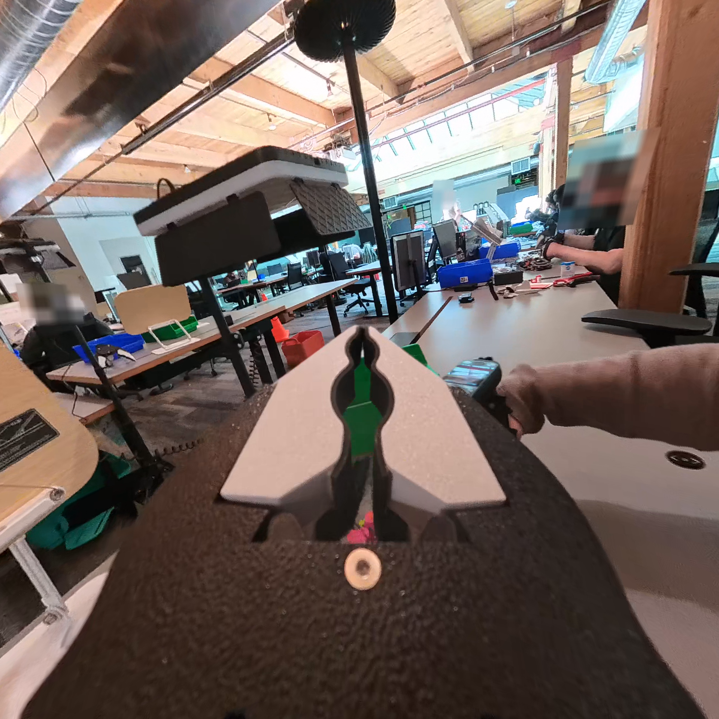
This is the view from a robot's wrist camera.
the spot at [491, 9] distance to camera:
3.80 m
the spot at [276, 454] distance to camera:
0.07 m
the spot at [512, 254] distance to camera:
2.32 m
